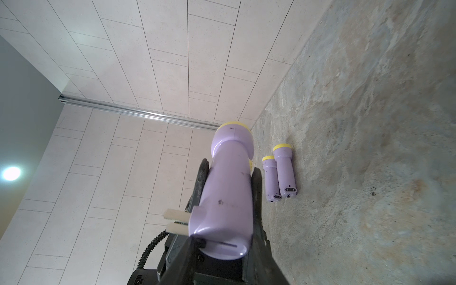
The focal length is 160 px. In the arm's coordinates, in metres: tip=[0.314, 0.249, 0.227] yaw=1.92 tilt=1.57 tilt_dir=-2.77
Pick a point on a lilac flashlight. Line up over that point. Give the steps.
Lilac flashlight: pixel (282, 149)
Spot straight below the gripper: (234, 244)
Error right in the image ≈ -0.072 m (as if seen from straight overhead; perspective puts the point's pixel right of the landing spot)
Error up in the image ≈ 0.307 m
Image right, in the arm's axes = (cos(yaw), sin(yaw)) = (cos(1.92), sin(1.92)) = (-0.342, 0.940)
Image up, in the arm's axes = (-sin(yaw), cos(yaw)) = (-0.940, -0.342)
Move = error right · image right + error up · image up = -0.072 · (-0.342, 0.940) + 0.307 · (-0.940, -0.342) = (-0.264, -0.173) m
Goal = tip + move = (0.314, 0.249) + (-0.264, -0.173) = (0.050, 0.076) m
Length of the move = √((-0.264)² + (-0.173)²) = 0.316 m
Lined up to begin with (within 0.02 m)? 0.316 ≥ 0.02, so no
